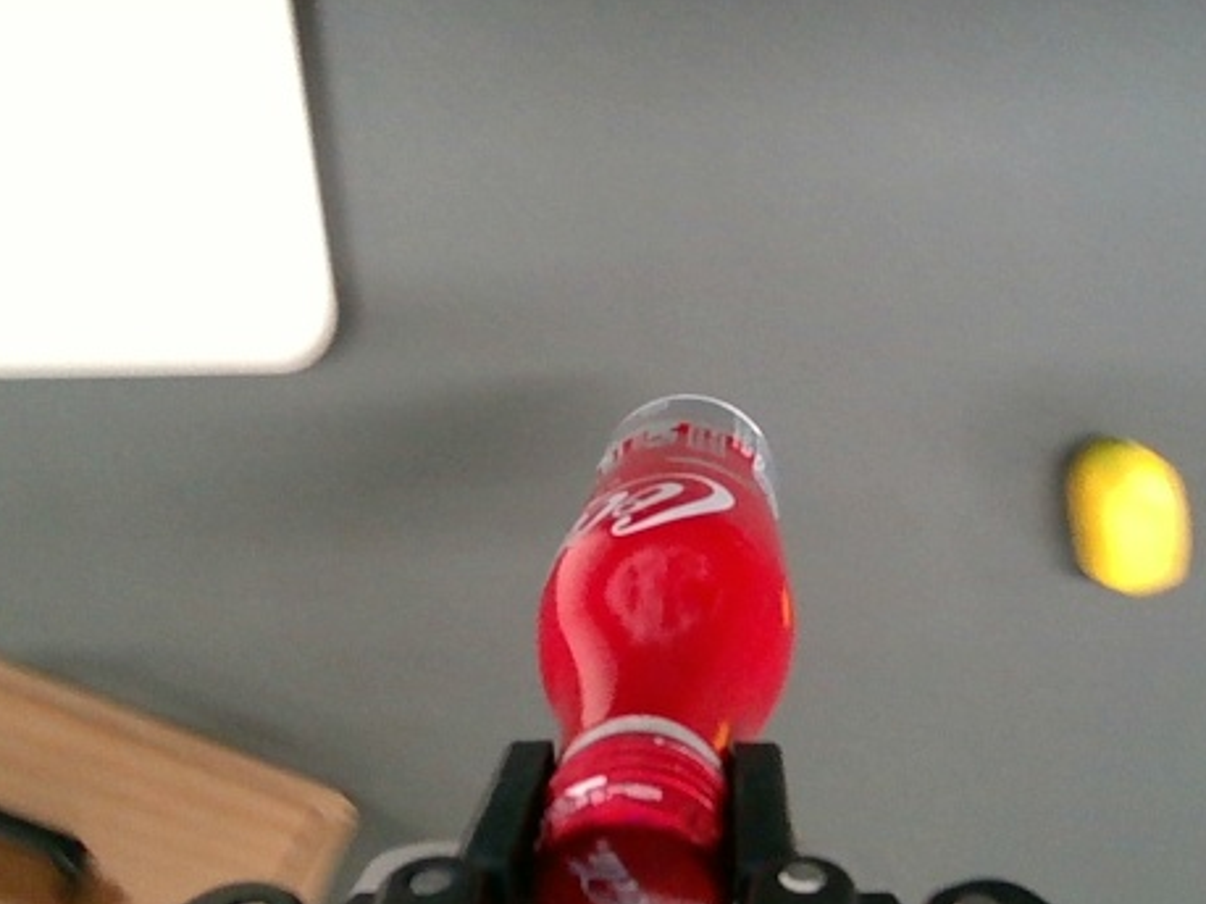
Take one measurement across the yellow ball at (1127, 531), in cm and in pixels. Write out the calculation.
True size: about 7.9 cm
Edge pixels: (1127, 440), (1127, 595)
Size in the image = 595 - 440 = 155 px
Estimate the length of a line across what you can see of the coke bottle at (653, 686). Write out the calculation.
True size: about 4.3 cm
Edge pixels: (544, 686), (781, 688)
Size in the image = sqrt((781 - 544)^2 + (688 - 686)^2) = 237 px
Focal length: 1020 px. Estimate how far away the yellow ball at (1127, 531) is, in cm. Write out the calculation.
Distance = focal length * true size / size in the image = 1020 * 7.9 / 155 = 52.0 cm
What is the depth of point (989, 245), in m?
0.489
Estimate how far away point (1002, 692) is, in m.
0.578
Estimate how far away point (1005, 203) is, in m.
0.482
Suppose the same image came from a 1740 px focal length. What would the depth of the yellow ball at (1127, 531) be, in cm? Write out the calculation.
Distance = focal length * true size / size in the image = 1740 * 7.9 / 155 = 88.7 cm
